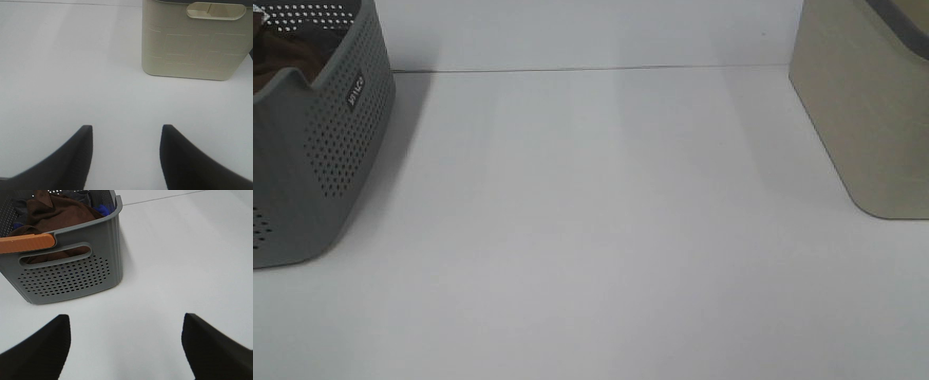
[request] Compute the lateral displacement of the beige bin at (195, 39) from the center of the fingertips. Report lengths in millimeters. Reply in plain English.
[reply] 125 mm to the right to line up with the beige bin at (195, 39).
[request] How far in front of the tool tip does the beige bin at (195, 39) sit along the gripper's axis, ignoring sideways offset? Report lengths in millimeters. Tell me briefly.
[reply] Looks like 248 mm.
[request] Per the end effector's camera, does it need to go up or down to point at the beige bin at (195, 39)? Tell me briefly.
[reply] Direction: up.
